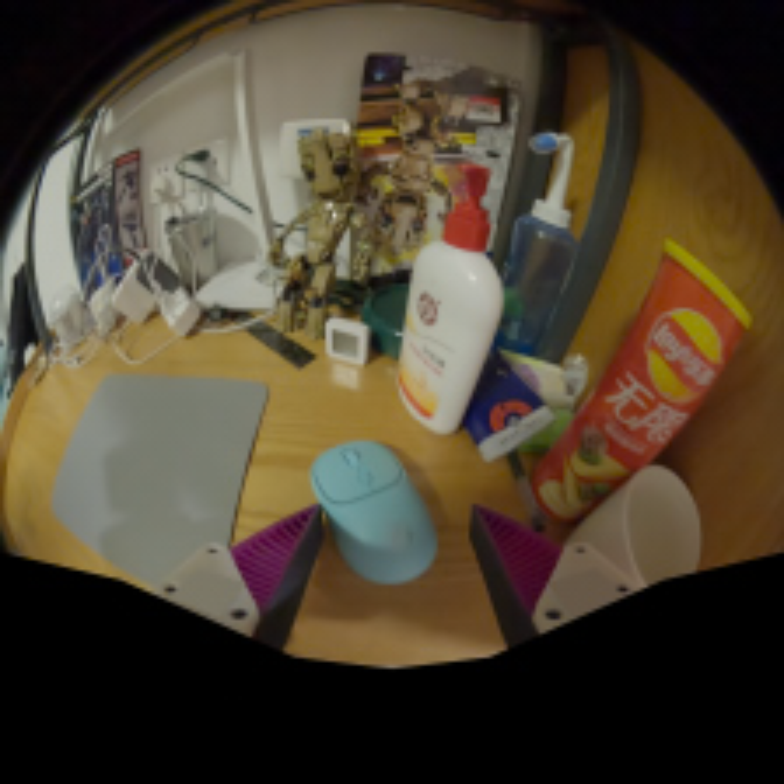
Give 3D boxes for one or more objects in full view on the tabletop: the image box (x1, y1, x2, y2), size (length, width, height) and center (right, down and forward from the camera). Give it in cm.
- light blue computer mouse: [312, 441, 438, 584]; [10.4, 6.1, 2.7]; [-1.2, 7.9, 19.2] cm

